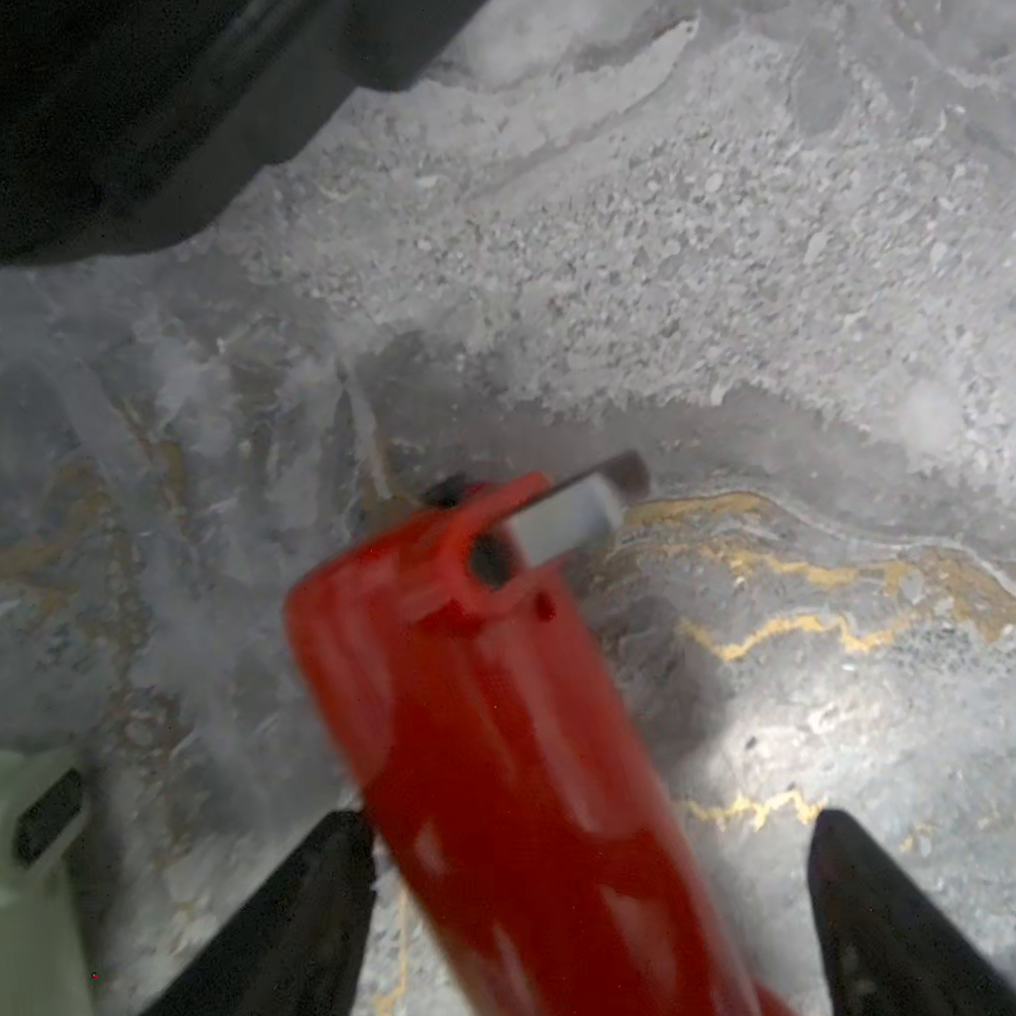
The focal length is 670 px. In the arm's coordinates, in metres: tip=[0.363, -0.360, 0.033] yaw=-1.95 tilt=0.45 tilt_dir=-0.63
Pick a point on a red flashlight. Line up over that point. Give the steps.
Red flashlight: at (527, 786)
Where the gripper would land: (591, 851)
Error right in the picture ≈ -0.009 m
Error up in the picture ≈ 0.018 m
Picture right, in the arm's axes = (cos(yaw), sin(yaw)) = (cos(-1.95), sin(-1.95)) = (-0.370, -0.929)
Picture up, in the arm's axes = (-sin(yaw), cos(yaw)) = (0.929, -0.370)
Move = error right × picture right + error up × picture up = -0.009 × (-0.370, -0.929) + 0.018 × (0.929, -0.370) = (0.020, 0.002) m
New position = tip + move = (0.363, -0.360) + (0.020, 0.002) = (0.383, -0.358) m
Length of the move = √(0.020² + 0.002²) = 0.02010 m
Lined up before moving (within 0.02 m)? 0.02010 ≥ 0.02, so no
